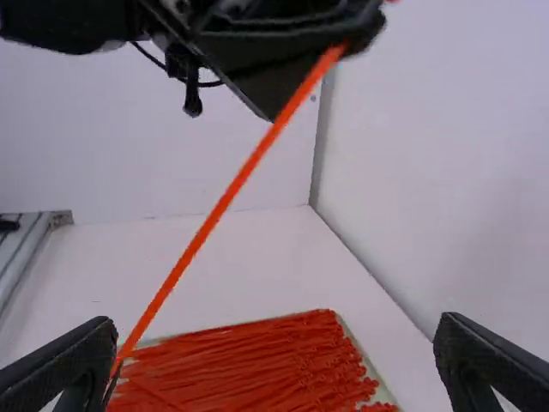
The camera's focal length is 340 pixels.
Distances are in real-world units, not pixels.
- Distance from pixel (481,244) to pixel (242,50)? Reply in plain English.
- In the real scene, pixel (242,50) and pixel (481,244) are separated by 18.9 in, point to point.
- Tell which is farther away: pixel (521,144) or pixel (242,50). Reply in plain English.
- Seen from the camera, of pixel (521,144) and pixel (242,50) the further one is pixel (521,144).
- How far is pixel (481,244) from me, looking through this camera? Reply in plain English.
- From the lens, pixel (481,244) is about 19.2 in away.
- which of pixel (105,363) and pixel (172,54) does the camera see from farther away
Reply in plain English.
- Ranking pixel (105,363) and pixel (172,54) by depth, the farther comes out as pixel (172,54).
- quick q: pixel (39,305) under 15 in from the cam? Answer yes or no.
- No.
